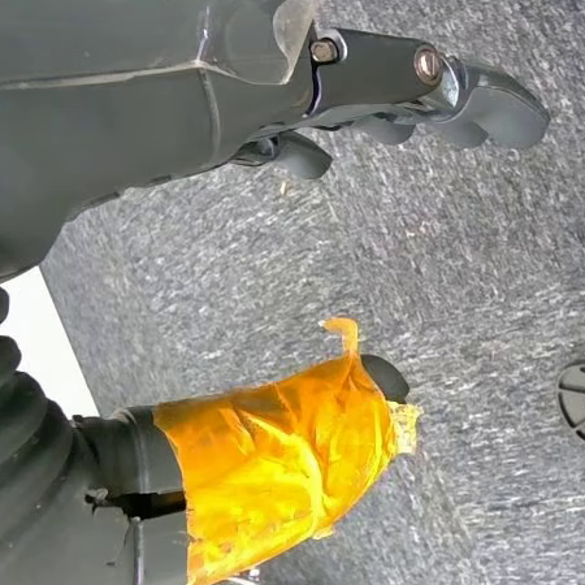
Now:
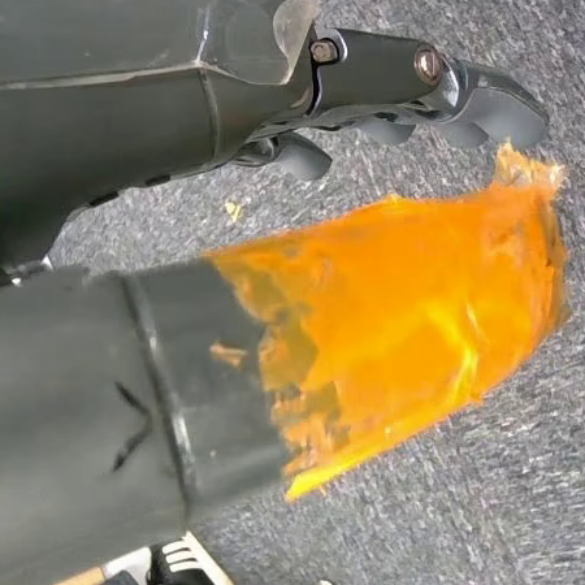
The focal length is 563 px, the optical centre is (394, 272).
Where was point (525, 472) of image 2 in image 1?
[465, 428]
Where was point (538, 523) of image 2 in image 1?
[475, 475]
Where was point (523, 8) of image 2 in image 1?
out of view
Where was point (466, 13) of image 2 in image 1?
out of view
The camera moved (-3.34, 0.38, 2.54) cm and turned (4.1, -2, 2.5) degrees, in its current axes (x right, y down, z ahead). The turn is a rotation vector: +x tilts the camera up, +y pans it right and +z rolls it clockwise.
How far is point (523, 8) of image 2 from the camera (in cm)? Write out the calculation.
Same point in image 1: out of view, so can't triangulate
Depth by eye ≈ 58.3 cm
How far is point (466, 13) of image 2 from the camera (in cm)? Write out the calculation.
Same point in image 1: out of view, so can't triangulate
Depth by eye ≈ 61.5 cm
